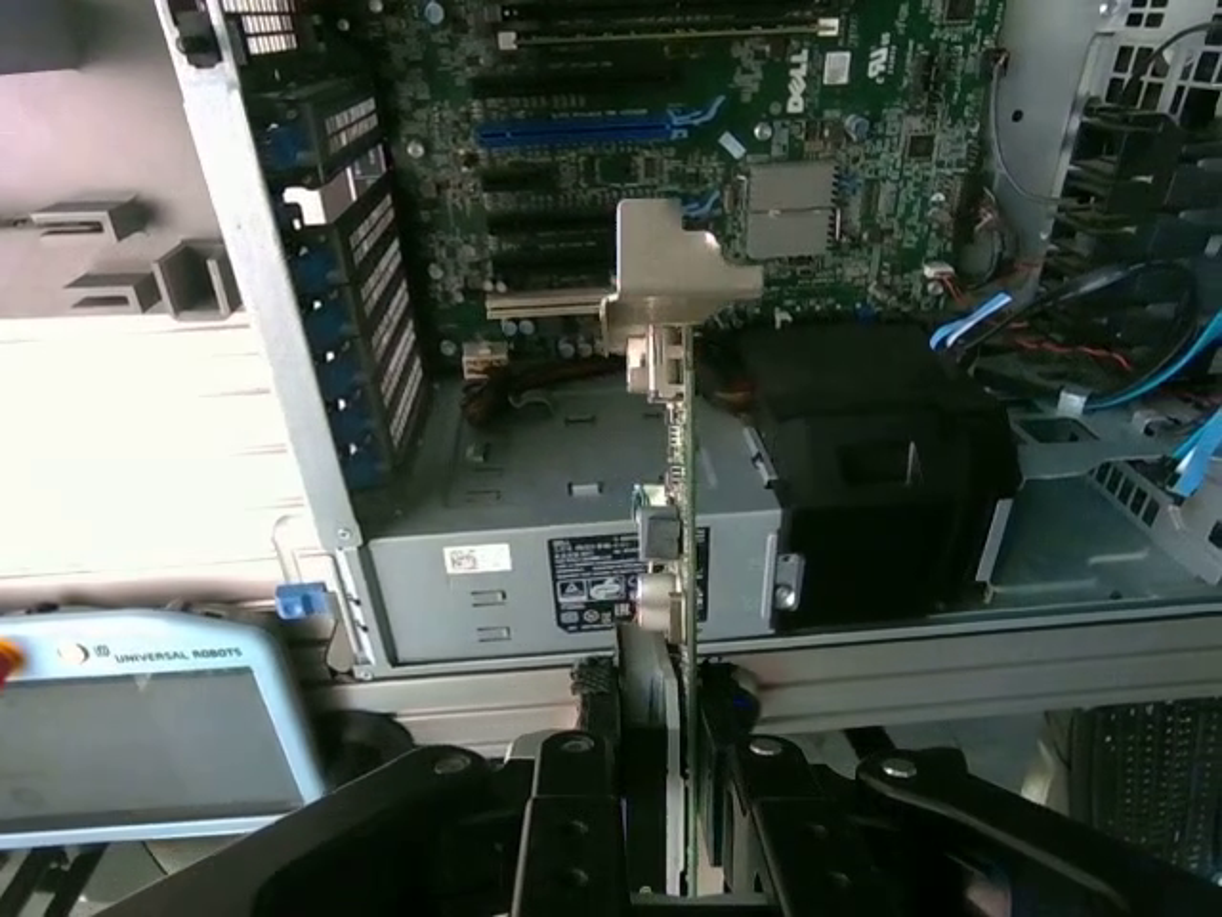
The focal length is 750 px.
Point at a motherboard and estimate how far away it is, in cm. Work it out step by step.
Location: (812, 128)
Edge pixels: (400, 187), (980, 187)
Span in the image = 980 − 400 = 580 px
Actual span ≈ 28.8 cm
Depth = focal length × actual span ÷ span in the image = 750 × 28.8 ÷ 580 = 37.2 cm
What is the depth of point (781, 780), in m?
0.10
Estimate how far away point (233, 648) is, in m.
0.48
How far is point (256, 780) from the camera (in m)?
0.55
